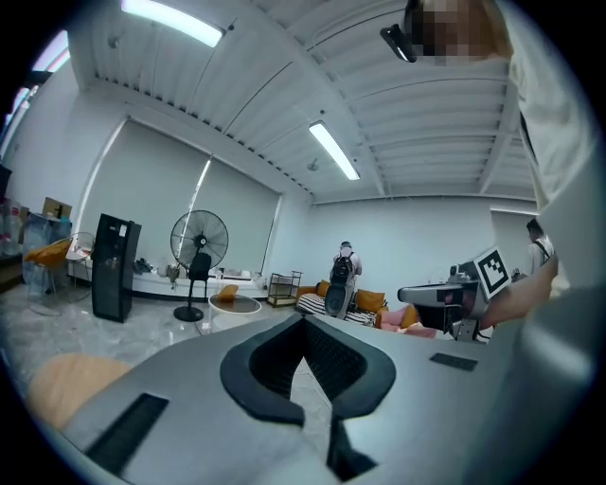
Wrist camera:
[INFO] foreground pick, point 301,306 vs point 184,237: Point 184,237
[INFO] point 294,261 → point 320,309 length: 6 feet
[INFO] point 321,216 depth value: 15 feet
[INFO] depth to point 294,261: 14 feet
